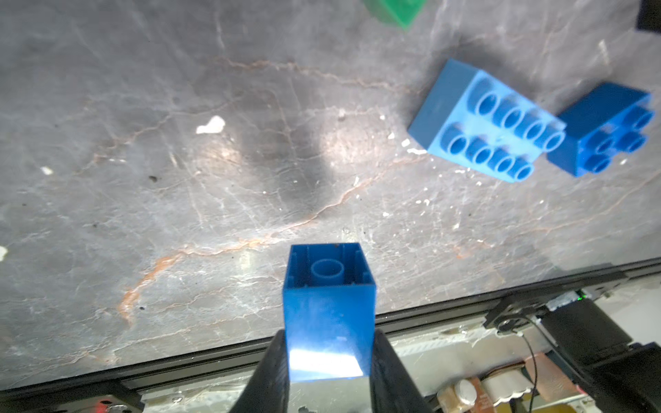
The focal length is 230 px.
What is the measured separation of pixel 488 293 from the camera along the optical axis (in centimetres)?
26.6

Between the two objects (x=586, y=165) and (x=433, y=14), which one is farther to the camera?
(x=586, y=165)

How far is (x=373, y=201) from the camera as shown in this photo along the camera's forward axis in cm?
13.7

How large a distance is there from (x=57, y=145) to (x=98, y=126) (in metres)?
0.017

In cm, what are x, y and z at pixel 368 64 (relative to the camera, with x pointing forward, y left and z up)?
(9.0, -1.6, 5.3)

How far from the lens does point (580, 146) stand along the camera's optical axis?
11.9 cm

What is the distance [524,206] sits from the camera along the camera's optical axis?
0.174 meters

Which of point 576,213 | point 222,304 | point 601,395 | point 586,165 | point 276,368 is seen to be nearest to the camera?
point 276,368

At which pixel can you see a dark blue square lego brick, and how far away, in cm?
(329, 307), 7.8 cm

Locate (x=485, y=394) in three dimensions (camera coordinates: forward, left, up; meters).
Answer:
(0.549, -0.378, -0.415)

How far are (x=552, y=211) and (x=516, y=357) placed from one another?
1.804 feet

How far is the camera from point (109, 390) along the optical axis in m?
0.192

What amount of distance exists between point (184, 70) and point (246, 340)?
20.4 cm

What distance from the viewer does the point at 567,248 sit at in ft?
0.782

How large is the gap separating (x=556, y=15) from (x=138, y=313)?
10.45 inches

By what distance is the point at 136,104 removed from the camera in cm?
8.2

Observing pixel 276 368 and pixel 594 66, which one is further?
pixel 594 66

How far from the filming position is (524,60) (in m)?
0.103
